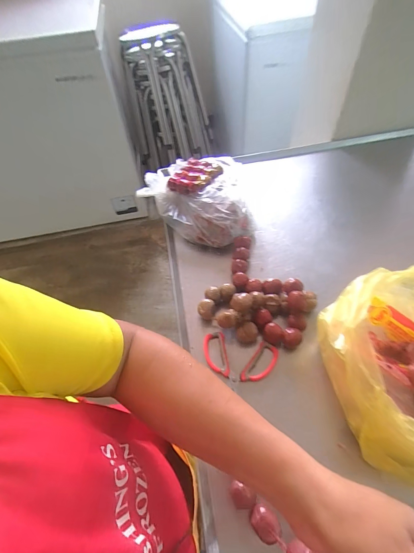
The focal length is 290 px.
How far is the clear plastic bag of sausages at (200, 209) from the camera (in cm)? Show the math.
Opposite edges: (136, 196), (245, 196)
True span ≈ 25.6 cm
Span in the image = 245 - 136 = 109 px
Depth = focal length × true span / span in the image = 290 × 25.6 / 109 = 68.1 cm
